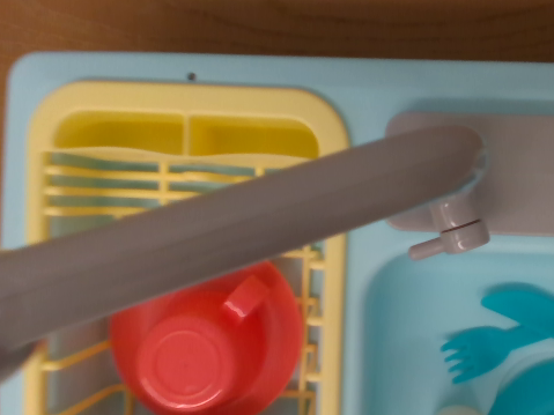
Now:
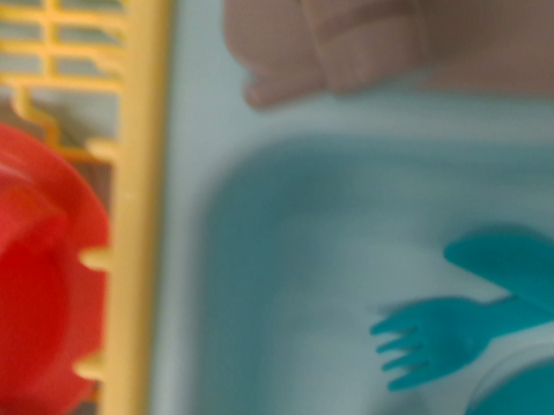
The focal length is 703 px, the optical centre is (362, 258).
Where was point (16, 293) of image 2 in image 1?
[251, 336]
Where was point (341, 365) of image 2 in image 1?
[423, 370]
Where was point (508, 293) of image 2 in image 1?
[518, 323]
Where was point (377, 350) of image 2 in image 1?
[445, 360]
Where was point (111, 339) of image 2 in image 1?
[325, 359]
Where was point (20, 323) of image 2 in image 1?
[252, 352]
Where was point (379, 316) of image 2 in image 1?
[445, 340]
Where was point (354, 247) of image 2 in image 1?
[428, 300]
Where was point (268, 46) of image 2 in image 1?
[406, 220]
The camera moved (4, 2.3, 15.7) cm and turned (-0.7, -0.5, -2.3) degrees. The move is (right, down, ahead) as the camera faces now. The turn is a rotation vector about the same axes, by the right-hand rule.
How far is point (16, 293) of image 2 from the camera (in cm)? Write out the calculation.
In image 1: (251, 336)
Lens distortion: small
Corrected for the turn = (251, 336) rotated by (0.7, 0.5, 2.3) degrees = (255, 323)
Shift in x = 255 − 16 = 239 px
Pixels from centre = 255 − 362 = -107 px
Depth = (focal length × move right − pixels from centre × move ahead) / shift = (703 × 4 − (-107) × 15.7) / 239 = (2812 − (-1679.9)) / 239 = 4491.9 / 239 = 18.8 cm
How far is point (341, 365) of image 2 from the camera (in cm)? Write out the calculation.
In image 1: (423, 370)
Lens distortion: small
Corrected for the turn = (423, 370) rotated by (0.7, 0.5, 2.3) degrees = (425, 364)
Shift in x = 425 − 341 = 84 px
Pixels from centre = 425 − 362 = 63 px
Depth = (focal length × move right − pixels from centre × move ahead) / shift = (703 × 4 − 63 × 15.7) / 84 = (2812 − 989.1) / 84 = 1822.9 / 84 = 21.7 cm
